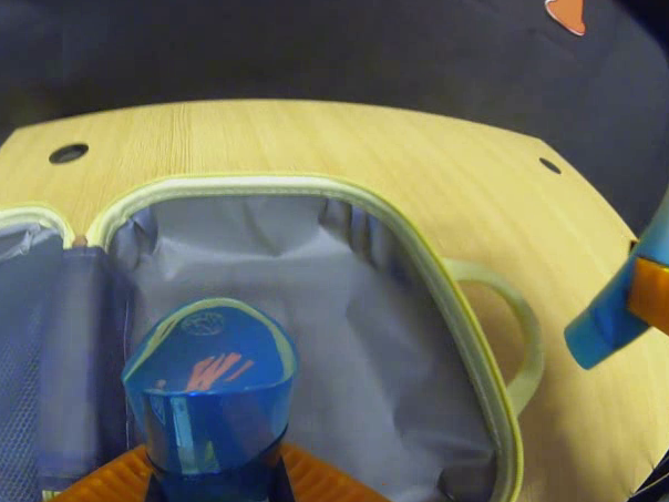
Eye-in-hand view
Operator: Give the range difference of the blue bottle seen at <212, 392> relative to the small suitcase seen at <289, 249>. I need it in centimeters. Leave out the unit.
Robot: -21.9
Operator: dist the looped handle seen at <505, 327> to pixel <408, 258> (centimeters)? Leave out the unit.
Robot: 14.1
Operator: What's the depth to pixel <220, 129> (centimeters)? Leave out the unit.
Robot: 46.4
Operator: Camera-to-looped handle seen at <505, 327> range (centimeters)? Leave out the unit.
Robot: 30.6
